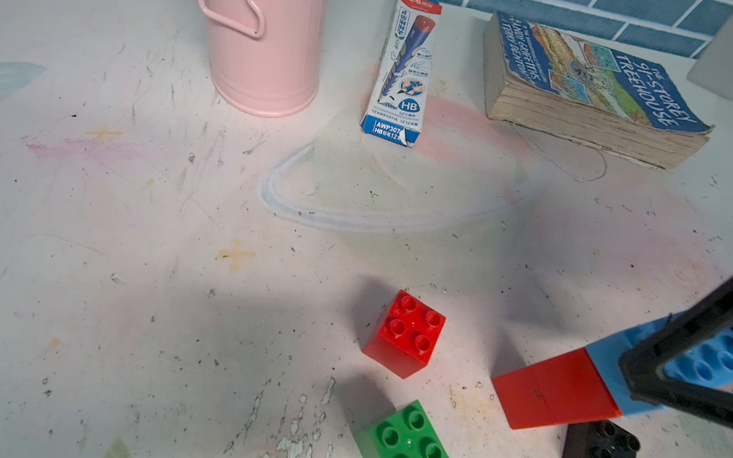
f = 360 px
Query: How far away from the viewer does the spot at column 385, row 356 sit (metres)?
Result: 0.216 metres
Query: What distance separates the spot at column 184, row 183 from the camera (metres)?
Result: 0.262 metres
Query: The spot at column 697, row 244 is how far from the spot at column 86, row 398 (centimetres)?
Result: 49.8 centimetres
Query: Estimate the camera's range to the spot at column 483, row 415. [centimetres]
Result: 22.9 centimetres
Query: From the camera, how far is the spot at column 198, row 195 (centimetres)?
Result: 26.0 centimetres
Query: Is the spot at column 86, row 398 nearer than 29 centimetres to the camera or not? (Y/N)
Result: Y
